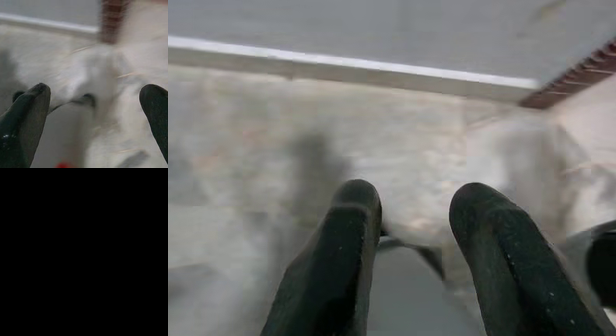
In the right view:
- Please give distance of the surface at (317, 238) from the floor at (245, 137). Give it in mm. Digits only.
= 649
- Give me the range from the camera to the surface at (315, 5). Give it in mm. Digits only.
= 433
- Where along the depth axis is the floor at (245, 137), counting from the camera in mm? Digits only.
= 643
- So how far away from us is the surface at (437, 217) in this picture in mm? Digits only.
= 658
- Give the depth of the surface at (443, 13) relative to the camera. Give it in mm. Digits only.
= 421
